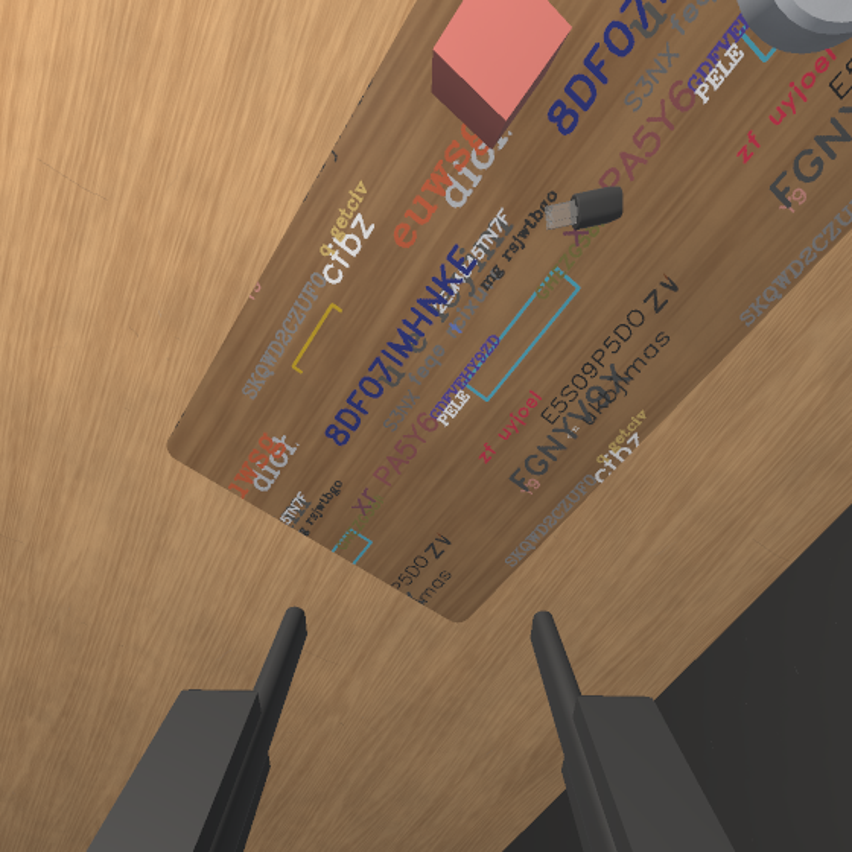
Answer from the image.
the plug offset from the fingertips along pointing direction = 6.2 in.
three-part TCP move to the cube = 1.2 in right, 7.0 in up and 5.1 in forward.
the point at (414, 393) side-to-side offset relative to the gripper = 0.2 in left.
